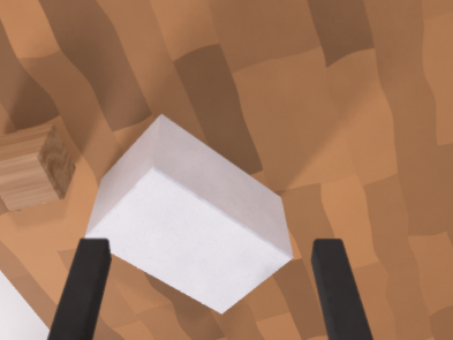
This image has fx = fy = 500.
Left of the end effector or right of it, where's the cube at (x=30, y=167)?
Left
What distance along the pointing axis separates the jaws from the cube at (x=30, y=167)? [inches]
1.9 inches
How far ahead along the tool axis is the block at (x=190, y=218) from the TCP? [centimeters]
3.4 centimeters
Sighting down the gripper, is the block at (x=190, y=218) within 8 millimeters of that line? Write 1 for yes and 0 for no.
0
